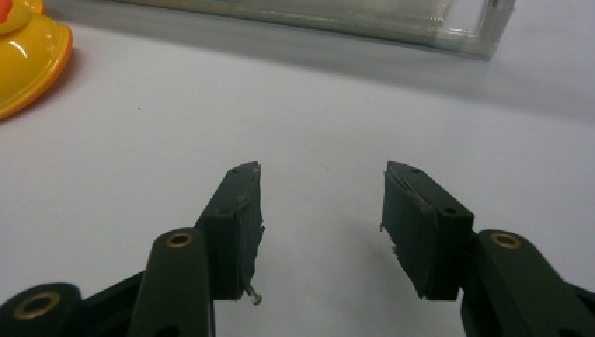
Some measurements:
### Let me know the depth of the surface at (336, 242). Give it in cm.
12.3

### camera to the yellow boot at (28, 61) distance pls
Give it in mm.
199

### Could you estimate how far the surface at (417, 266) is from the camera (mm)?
78

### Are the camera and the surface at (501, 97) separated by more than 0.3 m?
No.

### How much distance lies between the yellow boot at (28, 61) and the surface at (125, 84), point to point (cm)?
6.3

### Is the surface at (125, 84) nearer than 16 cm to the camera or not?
No.

